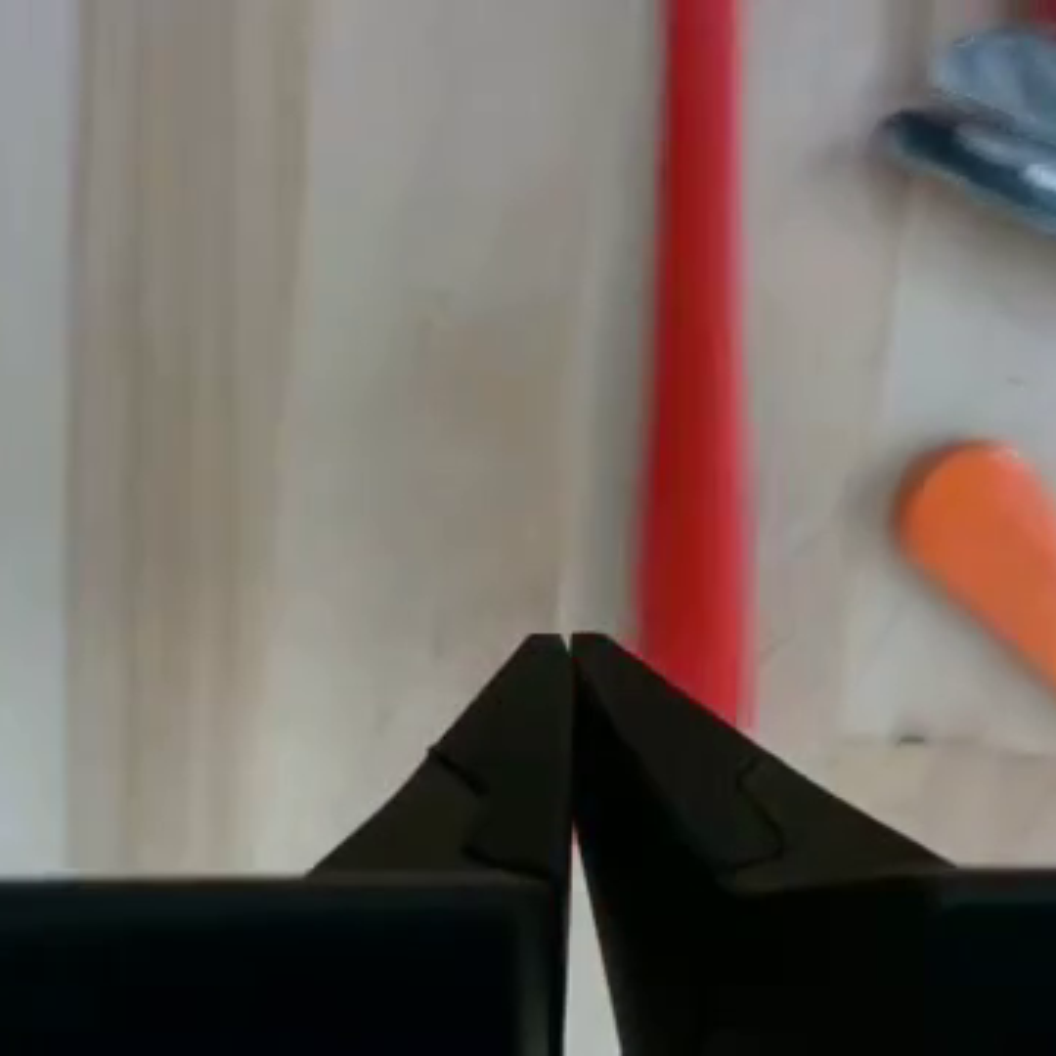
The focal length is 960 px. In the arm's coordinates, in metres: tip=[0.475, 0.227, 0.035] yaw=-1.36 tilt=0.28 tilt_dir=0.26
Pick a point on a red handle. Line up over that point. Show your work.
Red handle: pixel (693, 350)
Going straight down, the gripper lands at: (568, 628)
Offset right in the picture: about 0.019 m
Offset up in the picture: about 0.041 m
Picture right, in the arm's axes = (cos(yaw), sin(yaw)) = (cos(-1.36), sin(-1.36)) = (0.209, -0.978)
Picture up, in the arm's axes = (-sin(yaw), cos(yaw)) = (0.978, 0.209)
Move = offset right * picture right + offset up * picture up = 0.019 * (0.209, -0.978) + 0.041 * (0.978, 0.209) = (0.044, -0.010) m
Target = tip + move = (0.475, 0.227) + (0.044, -0.010) = (0.519, 0.217) m
Length of the move = sqrt(0.044^2 + (-0.010)^2) = 0.045 m
Lined up to begin with (within 0.02 m)? 0.045 >= 0.02, so no
